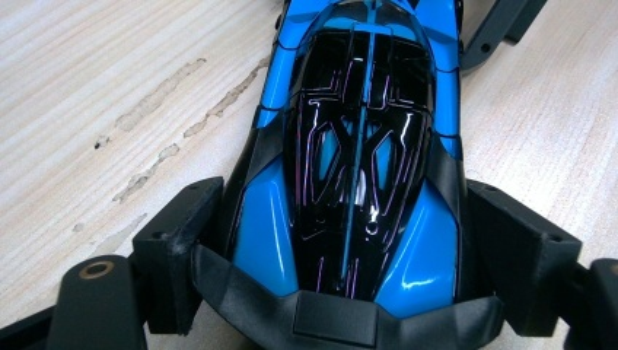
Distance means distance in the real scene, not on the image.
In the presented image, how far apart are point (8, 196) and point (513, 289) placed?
16.1cm

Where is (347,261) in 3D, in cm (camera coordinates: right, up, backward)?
(0.8, -1.8, -6.6)

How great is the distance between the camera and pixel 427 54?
8.7cm

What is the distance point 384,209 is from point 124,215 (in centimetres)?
9.1

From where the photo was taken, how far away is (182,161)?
0.12 metres

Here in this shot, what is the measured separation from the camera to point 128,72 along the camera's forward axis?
137 mm

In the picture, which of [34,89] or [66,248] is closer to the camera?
[66,248]

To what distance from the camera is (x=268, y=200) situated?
0.07 m

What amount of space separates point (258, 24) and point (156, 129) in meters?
0.07

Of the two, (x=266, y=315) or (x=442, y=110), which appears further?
(x=442, y=110)

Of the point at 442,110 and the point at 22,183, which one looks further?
the point at 22,183

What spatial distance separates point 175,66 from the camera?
0.451ft

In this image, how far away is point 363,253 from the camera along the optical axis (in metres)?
0.07

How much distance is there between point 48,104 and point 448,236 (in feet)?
0.52

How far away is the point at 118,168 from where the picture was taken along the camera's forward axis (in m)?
0.12

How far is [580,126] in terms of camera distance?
123 millimetres

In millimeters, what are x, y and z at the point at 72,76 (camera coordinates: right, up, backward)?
(-103, 43, -136)

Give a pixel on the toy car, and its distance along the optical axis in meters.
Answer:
[365, 146], 0.072 meters
